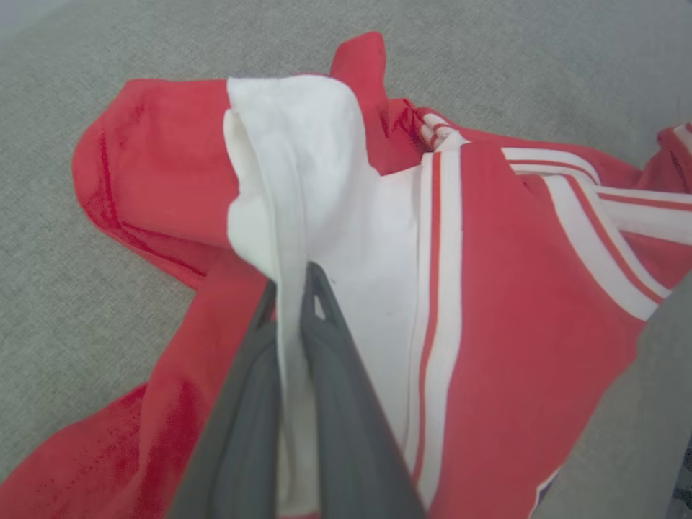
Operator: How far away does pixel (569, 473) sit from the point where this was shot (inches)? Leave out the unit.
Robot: 6.7
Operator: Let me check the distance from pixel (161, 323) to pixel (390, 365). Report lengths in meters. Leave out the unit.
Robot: 0.098
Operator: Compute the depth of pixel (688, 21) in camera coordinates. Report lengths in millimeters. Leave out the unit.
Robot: 319
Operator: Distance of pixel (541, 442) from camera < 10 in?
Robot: yes
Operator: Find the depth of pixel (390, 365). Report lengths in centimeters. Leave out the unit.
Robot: 13.4
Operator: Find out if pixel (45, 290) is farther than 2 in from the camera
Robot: yes
